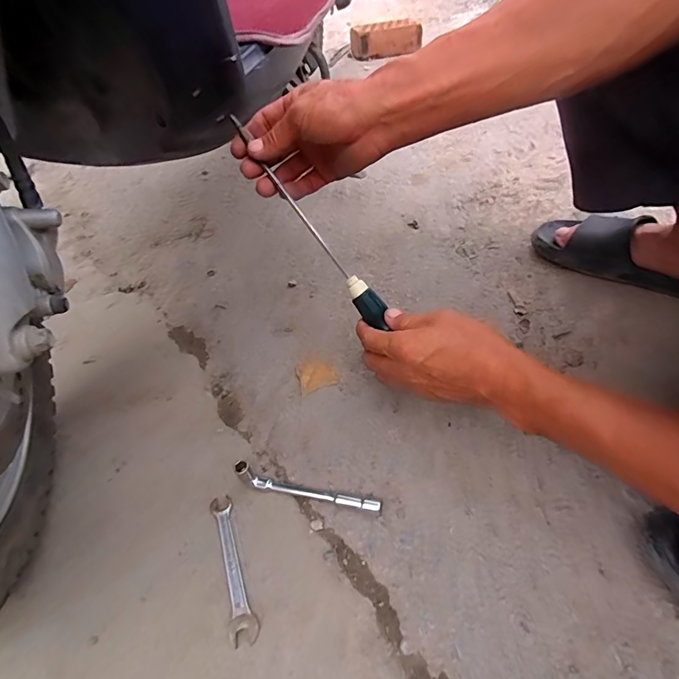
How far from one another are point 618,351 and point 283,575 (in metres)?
0.44

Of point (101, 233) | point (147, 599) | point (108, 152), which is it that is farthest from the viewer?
point (101, 233)

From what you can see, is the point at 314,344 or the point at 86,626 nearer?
the point at 86,626

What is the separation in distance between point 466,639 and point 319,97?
1.446 feet

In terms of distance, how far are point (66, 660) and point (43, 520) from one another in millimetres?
119

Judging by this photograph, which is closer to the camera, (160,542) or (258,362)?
(160,542)

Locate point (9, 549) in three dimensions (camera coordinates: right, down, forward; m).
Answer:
(-0.244, 0.155, 0.310)

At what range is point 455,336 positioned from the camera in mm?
353

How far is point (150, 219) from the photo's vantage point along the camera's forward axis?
798mm

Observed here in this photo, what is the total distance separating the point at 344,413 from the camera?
444 mm

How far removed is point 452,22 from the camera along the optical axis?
1804mm

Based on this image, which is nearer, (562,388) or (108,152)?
(562,388)

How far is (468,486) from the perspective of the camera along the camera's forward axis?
383 mm

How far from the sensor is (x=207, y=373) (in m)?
0.51

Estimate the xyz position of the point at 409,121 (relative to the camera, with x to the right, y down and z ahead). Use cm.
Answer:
(5.9, -18.6, 35.7)

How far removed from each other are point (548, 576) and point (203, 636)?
26.6 cm

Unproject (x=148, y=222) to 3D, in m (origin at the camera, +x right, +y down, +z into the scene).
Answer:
(-0.358, -0.219, 0.789)

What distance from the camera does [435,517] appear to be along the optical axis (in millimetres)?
363

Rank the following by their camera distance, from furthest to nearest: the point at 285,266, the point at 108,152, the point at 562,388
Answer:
1. the point at 285,266
2. the point at 108,152
3. the point at 562,388

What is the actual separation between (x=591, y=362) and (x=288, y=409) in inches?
13.78

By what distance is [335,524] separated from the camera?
367mm

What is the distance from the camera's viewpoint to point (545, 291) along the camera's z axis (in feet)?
1.89

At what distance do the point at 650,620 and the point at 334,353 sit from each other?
36.1 centimetres
